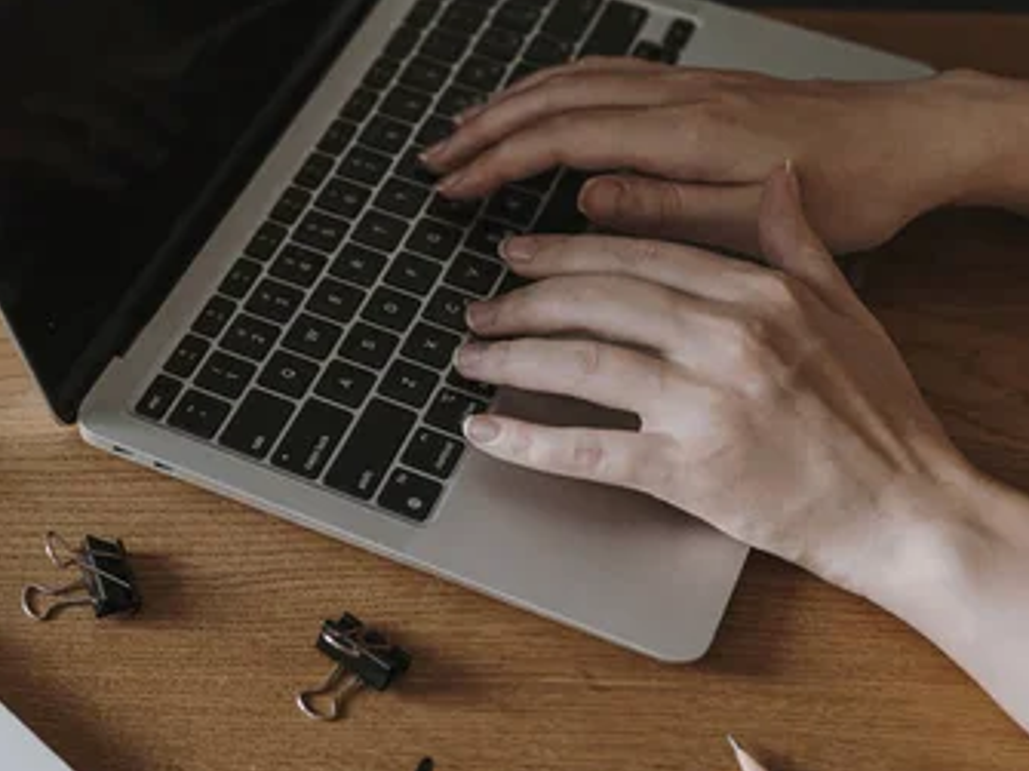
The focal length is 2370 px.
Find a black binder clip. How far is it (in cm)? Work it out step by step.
Location: (90, 582)
Opposite edges: (23, 591), (130, 572)
Size in the image = sqrt((130 - 23)^2 + (591 - 572)^2) = 109 px
Actual size ≈ 3.5 cm
Depth = focal length * actual size / size in the image = 2370 * 3.5 / 109 = 76.1 cm
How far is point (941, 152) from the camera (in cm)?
82.4
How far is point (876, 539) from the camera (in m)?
0.73
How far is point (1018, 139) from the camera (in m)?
0.83
